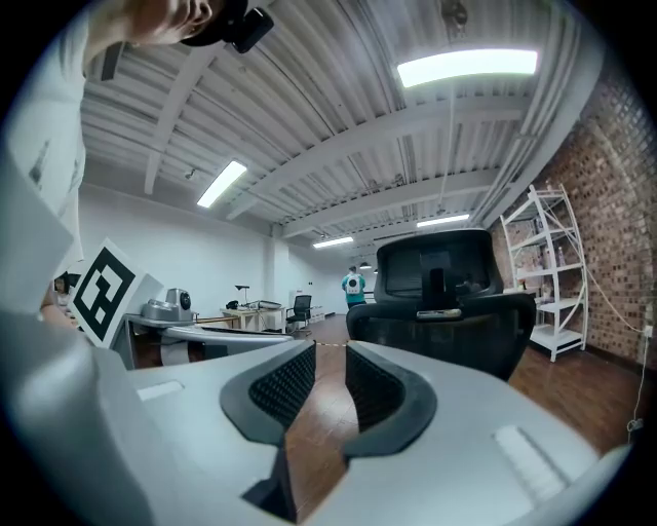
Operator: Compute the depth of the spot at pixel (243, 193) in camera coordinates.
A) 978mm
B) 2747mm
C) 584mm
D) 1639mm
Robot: B) 2747mm
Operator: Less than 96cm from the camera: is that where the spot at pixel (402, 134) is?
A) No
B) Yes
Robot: A) No
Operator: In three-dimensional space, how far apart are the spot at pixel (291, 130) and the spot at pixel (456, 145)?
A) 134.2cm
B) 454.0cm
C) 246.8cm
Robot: C) 246.8cm
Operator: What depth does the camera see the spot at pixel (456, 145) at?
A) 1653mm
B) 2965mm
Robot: A) 1653mm
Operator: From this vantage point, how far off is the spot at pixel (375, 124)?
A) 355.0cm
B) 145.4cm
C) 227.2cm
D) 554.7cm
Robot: B) 145.4cm
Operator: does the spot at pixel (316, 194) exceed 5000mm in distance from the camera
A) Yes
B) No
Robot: B) No
